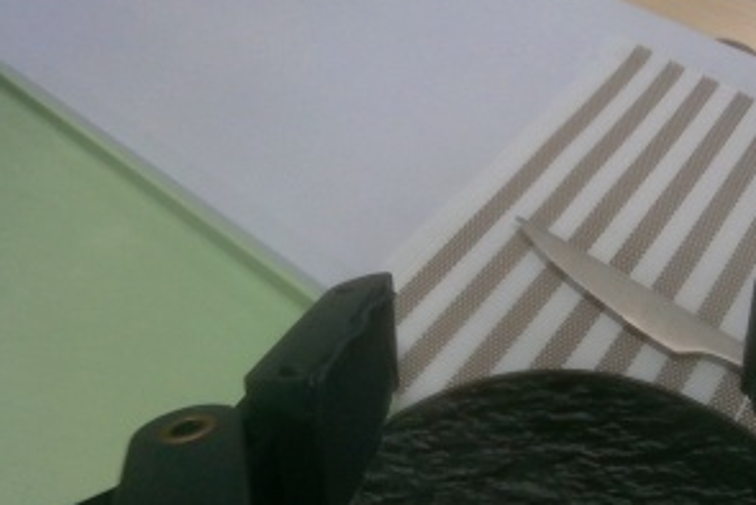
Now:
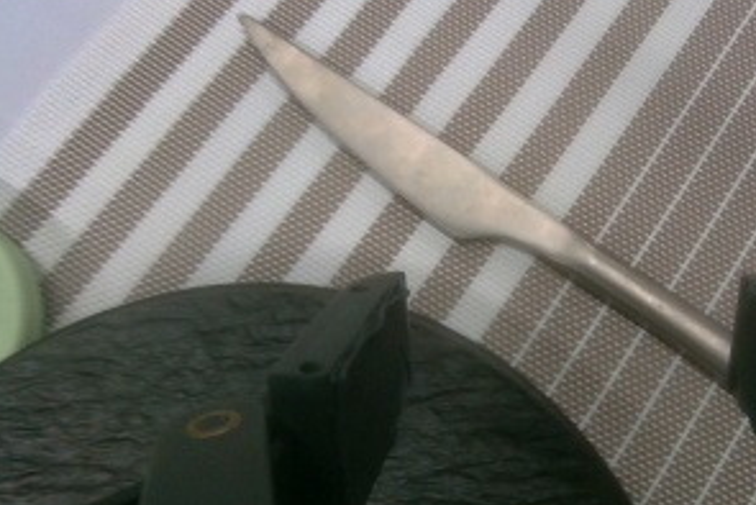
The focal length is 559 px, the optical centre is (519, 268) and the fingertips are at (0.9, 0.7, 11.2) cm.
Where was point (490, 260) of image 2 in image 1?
[696, 370]
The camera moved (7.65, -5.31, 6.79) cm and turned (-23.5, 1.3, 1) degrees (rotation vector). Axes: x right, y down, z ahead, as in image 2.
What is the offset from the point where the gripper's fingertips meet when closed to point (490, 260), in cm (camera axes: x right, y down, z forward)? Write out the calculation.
In image 1: (696, 370)
Lens distortion: small
Without the rotation = (696, 370) rotated by (23.5, -1.3, -1) degrees = (684, 134)
Parallax in x = 684 - 490 = 194 px
Pixels from centre = 684 - 519 = 165 px
Depth = (focal length * move right - pixels from centre * move ahead) / parallax = (559 * 7.65 - 165 * 6.79) / 194 = (4276.35 - 1120.35) / 194 = 3156 / 194 = 16.3 cm
Right of the camera = (x - centre x) * depth / focal length = (490 - 519) * 16.3 / 559 = -0.8 cm
Down from the camera = (y - centre y) * depth / focal length = (260 - 268) * 16.3 / 559 = -0.2 cm
From the fingertips = (right, down, depth) - fingertips = (-0.8, -0.2, 16.3) - (0.9, 0.7, 11.2) = (-1.7, -0.9, 5.1) cm
Between the fingers? no
